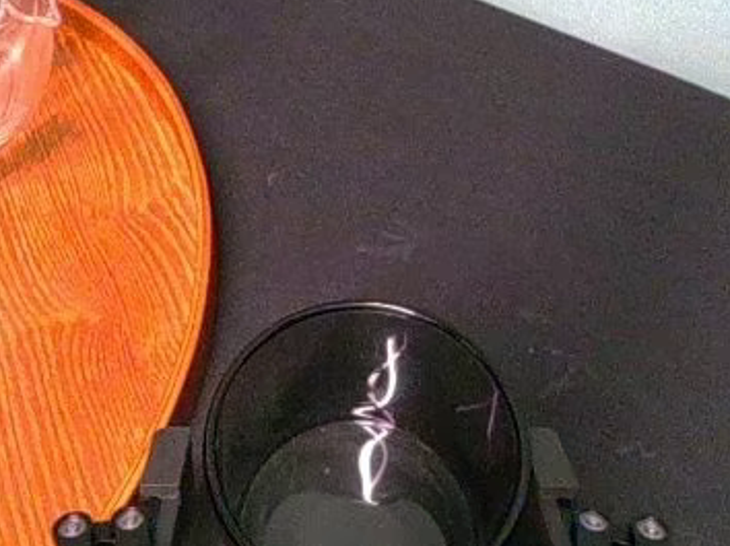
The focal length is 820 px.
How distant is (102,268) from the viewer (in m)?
0.255

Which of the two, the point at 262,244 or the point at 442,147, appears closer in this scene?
the point at 262,244

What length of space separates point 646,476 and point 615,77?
0.166 metres

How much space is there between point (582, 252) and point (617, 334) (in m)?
0.032

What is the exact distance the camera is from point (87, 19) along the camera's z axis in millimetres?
309

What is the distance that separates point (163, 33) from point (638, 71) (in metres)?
0.195

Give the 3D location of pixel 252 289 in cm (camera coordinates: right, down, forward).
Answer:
(-3.6, 0.5, 25.8)

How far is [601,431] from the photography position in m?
0.234

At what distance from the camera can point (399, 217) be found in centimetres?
27.7

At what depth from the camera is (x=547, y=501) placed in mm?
165

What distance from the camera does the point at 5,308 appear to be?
0.246m

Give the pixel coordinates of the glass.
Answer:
[361, 454]

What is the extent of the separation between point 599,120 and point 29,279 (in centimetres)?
21.1

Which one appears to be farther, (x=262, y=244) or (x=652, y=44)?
(x=652, y=44)

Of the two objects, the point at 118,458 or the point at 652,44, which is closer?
the point at 118,458

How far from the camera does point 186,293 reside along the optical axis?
25.0 cm

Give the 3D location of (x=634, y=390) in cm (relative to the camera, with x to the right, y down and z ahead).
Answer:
(7.8, 3.4, 24.2)

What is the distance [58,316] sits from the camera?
244mm
